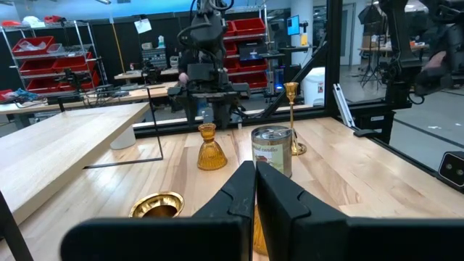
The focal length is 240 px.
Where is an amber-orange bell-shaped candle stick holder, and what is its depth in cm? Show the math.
Location: (212, 156)
Endpoints: (212, 123), (212, 170)
Size in pixels = 170 - 123 = 47 px
Real size ≈ 10.2 cm
Distance = focal length × real size / size in pixels = 240 × 10.2 / 47 = 52.1 cm
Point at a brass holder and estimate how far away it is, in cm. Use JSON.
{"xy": [299, 147], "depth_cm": 56.8}
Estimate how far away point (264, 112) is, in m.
0.782
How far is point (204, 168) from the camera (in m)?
0.515
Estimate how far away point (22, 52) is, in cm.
409.6
